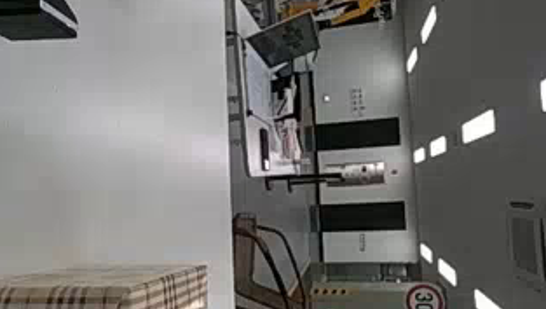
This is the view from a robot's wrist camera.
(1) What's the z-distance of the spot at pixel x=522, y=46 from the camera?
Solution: 382.9 cm
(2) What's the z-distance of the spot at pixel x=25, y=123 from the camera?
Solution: 28.3 cm
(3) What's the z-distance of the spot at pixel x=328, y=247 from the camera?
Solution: 1083.2 cm
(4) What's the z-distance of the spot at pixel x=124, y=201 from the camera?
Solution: 39.4 cm
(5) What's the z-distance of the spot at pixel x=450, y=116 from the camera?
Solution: 657.8 cm
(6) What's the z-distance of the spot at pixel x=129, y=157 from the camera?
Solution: 41.0 cm
